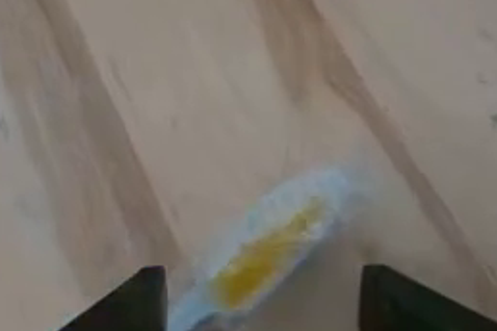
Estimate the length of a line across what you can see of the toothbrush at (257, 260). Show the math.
Real size ≈ 1.4 cm
Endpoints: (231, 234), (280, 283)
Size in the image = √((280 - 231)² + (283 - 234)²) = 69 px
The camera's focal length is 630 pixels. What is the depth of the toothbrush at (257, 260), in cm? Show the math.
Distance from the camera = focal length · real size / size in the image = 630 · 1.4 / 69 = 12.8 cm
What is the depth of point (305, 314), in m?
0.116
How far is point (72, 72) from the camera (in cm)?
14.6
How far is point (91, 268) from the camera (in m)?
0.133
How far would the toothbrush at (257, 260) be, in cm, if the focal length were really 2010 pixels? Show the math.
Distance from the camera = focal length · real size / size in the image = 2010 · 1.4 / 69 = 40.8 cm
